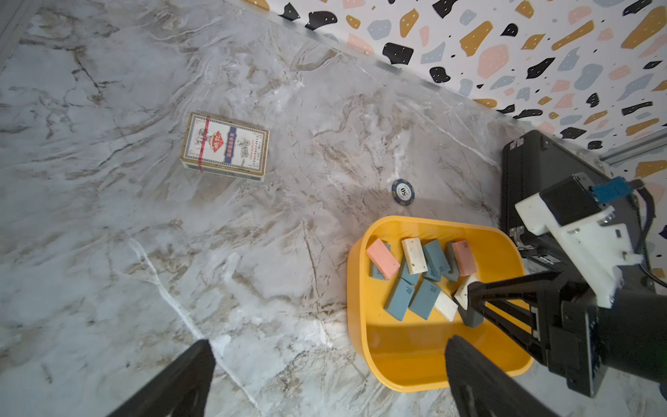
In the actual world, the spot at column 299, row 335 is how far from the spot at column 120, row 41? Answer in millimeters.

I get 388 millimeters.

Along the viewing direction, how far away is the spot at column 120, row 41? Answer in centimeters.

The camera is 28.0 centimeters from the spot at column 120, row 41.

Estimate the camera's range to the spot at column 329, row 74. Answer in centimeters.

Roughly 37.3 centimeters.

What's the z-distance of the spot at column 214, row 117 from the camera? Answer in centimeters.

Approximately 27.4 centimeters.

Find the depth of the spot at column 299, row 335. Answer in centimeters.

That's 26.3 centimeters.

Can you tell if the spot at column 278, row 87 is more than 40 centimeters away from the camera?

no

